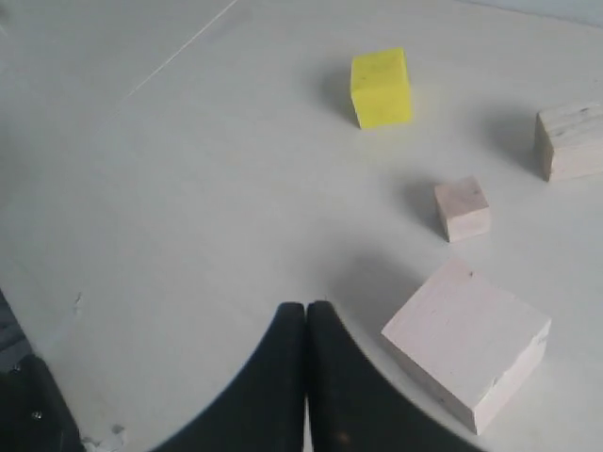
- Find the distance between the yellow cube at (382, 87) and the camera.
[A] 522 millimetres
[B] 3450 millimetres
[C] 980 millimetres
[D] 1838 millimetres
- [A]
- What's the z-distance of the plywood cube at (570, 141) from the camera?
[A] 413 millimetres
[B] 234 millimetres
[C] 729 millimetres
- [A]
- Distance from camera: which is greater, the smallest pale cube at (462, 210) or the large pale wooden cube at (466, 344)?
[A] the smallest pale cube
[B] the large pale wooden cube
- [A]
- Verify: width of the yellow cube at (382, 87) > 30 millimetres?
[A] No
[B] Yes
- [B]
